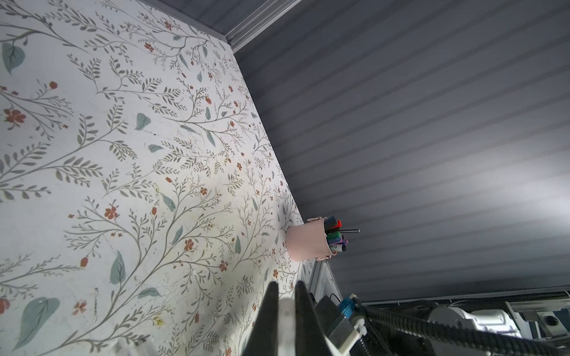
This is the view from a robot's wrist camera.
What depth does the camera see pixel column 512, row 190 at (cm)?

53.2 cm.

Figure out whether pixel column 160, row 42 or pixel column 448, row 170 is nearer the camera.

That's pixel column 160, row 42.

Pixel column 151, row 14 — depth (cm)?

36.5 cm from the camera.

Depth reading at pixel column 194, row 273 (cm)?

The depth is 29.4 cm.

